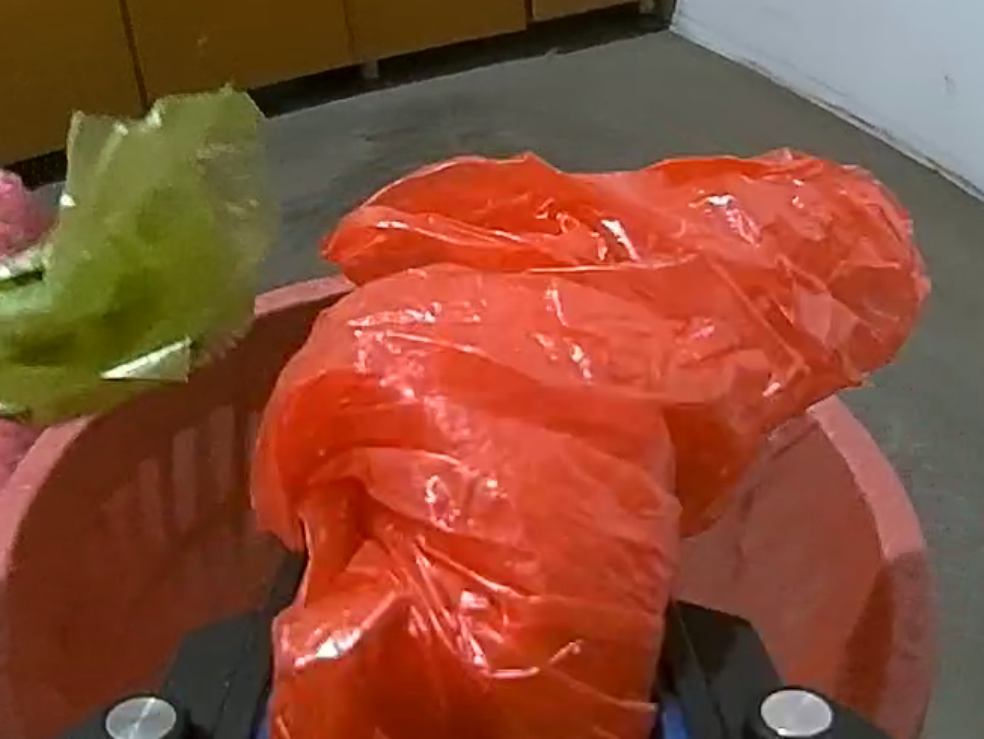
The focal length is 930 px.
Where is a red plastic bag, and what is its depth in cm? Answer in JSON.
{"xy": [552, 365], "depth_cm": 9.2}
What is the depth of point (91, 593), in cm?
27.3
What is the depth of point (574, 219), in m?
0.116
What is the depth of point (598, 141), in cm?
158.5
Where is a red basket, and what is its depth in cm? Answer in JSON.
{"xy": [125, 536], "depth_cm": 30.2}
